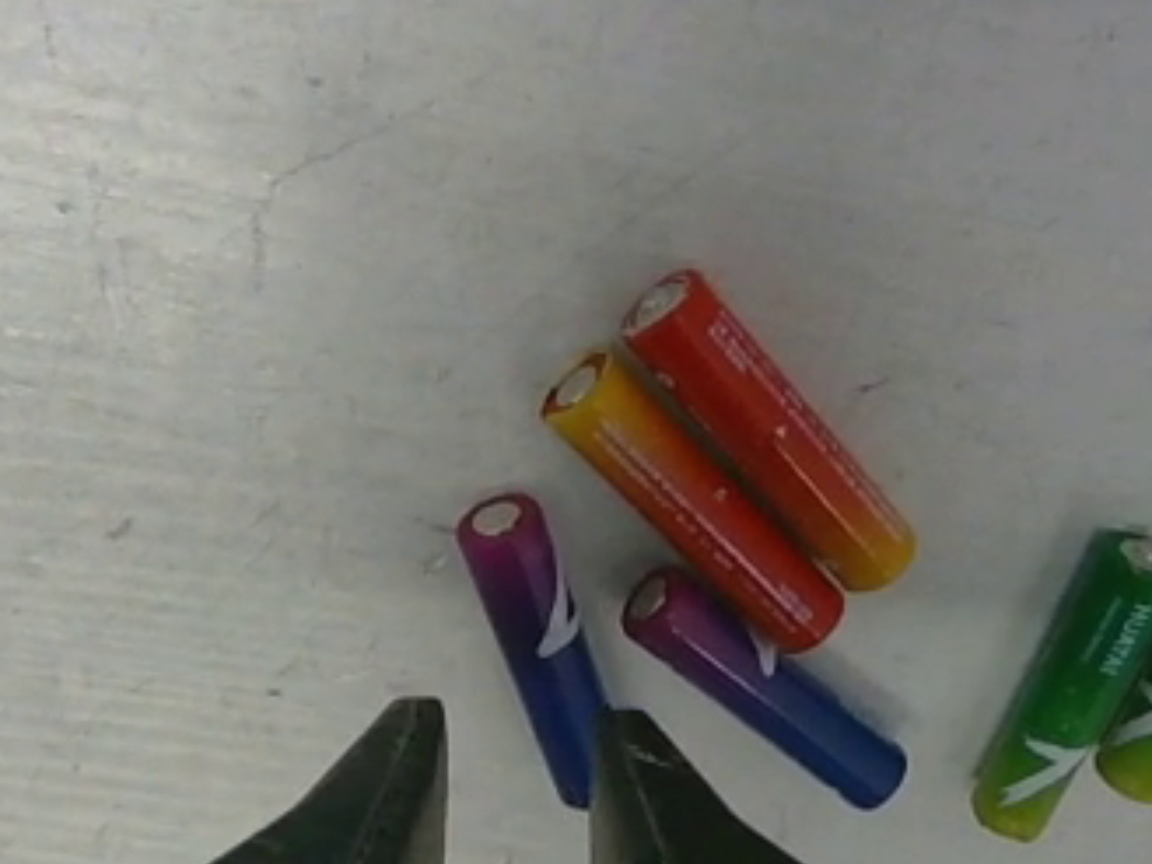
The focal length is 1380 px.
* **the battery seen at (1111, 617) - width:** 1.1 centimetres
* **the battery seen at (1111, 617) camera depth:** 16.1 centimetres
